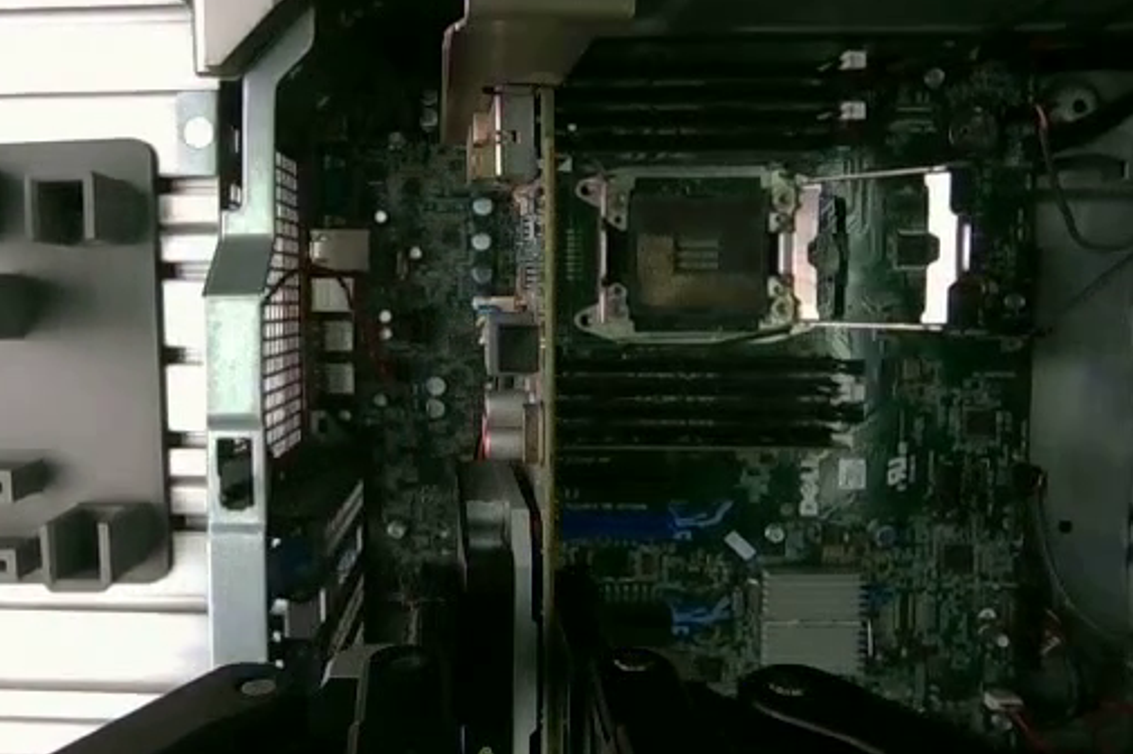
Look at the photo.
the CPU socket_width: 8.1 cm
the CPU socket observed depth: 38.0 cm
